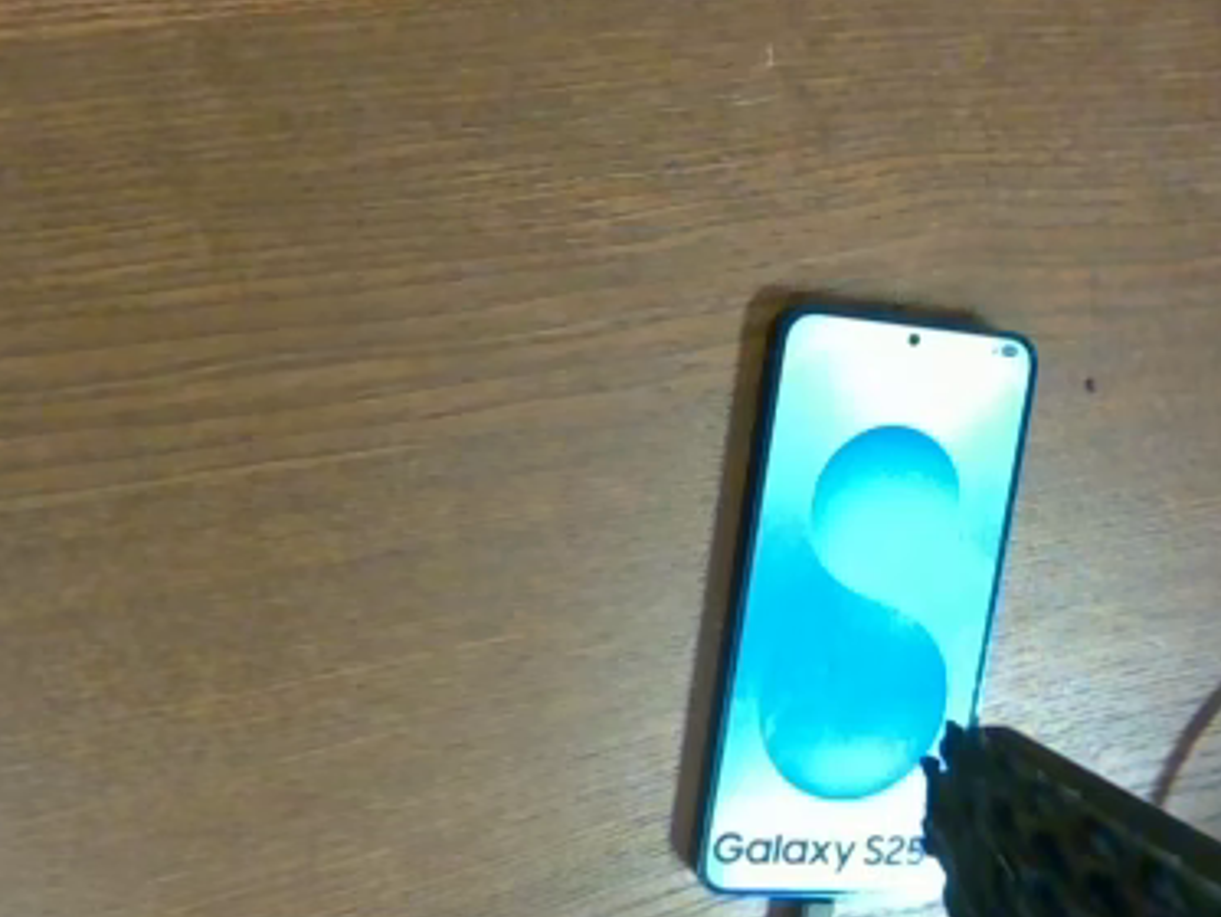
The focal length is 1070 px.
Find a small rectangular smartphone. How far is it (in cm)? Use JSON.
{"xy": [895, 407], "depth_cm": 27.8}
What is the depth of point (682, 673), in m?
0.284
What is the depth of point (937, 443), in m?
0.282
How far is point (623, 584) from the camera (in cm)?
27.8
